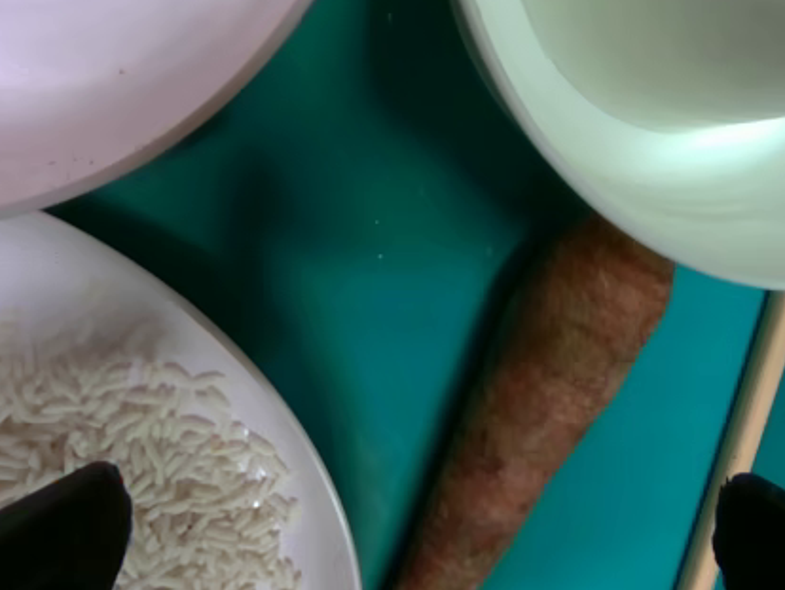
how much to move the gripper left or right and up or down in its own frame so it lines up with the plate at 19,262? The gripper should go 2.8 inches left and 1.1 inches up.
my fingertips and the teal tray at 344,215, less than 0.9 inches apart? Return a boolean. False
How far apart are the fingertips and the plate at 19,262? 3.2 inches from the fingertips.
